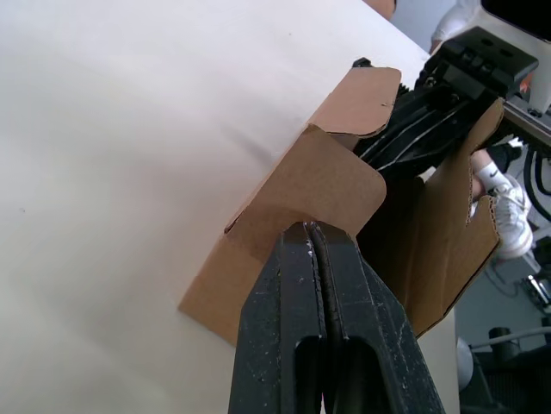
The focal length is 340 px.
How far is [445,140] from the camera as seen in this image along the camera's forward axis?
14.4 cm

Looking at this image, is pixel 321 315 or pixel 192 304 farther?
pixel 192 304

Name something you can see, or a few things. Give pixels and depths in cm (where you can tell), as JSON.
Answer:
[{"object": "small cardboard box", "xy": [315, 183], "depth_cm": 10.1}, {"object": "pale table", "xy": [113, 155]}]

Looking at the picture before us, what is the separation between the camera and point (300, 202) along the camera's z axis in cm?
10.2

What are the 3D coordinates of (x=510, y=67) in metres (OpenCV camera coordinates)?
(0.101, -0.058, 0.141)

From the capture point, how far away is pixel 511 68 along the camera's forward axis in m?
0.140

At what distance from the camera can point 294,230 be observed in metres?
0.091

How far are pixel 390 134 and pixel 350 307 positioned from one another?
0.098 metres

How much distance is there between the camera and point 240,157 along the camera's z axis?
212mm

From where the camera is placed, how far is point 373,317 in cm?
6.0

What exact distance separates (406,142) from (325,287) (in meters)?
0.094

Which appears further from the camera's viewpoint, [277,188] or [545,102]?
[545,102]

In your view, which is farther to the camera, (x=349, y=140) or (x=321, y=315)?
(x=349, y=140)

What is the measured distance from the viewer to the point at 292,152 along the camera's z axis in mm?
104

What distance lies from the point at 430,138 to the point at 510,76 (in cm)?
4.2

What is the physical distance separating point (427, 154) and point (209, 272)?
0.099 m

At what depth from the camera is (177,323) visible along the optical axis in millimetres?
134

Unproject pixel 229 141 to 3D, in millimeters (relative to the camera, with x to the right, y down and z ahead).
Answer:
(-28, -40, 214)
